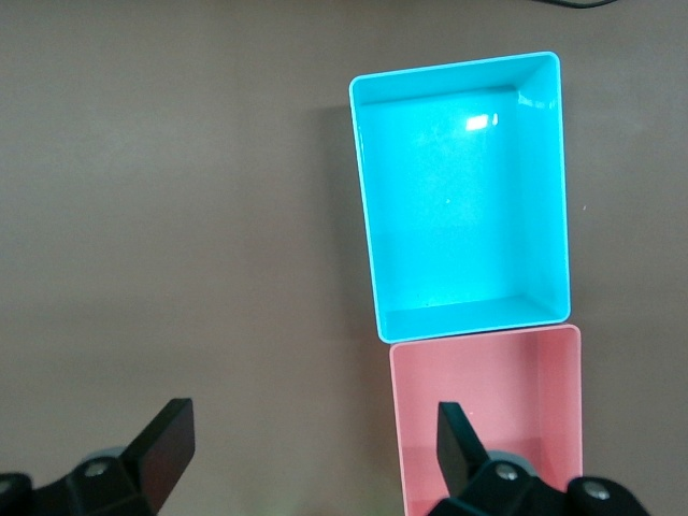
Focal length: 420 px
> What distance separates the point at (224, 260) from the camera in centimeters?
~60.5 centimeters.
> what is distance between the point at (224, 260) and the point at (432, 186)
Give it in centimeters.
~31.8 centimeters.
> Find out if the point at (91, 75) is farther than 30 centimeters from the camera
Yes.
